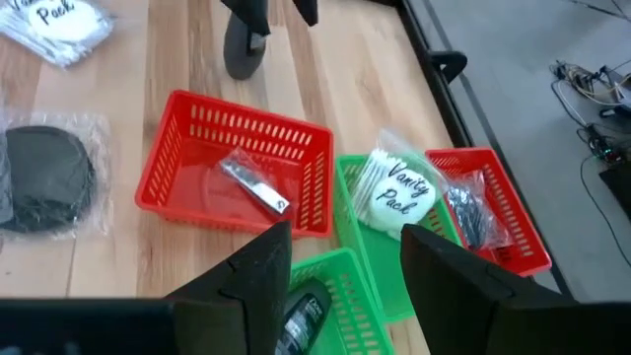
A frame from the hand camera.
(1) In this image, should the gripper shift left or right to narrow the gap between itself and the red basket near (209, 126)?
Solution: left
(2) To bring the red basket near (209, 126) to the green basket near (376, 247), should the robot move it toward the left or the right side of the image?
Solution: right
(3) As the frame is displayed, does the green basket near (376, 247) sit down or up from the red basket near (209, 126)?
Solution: down
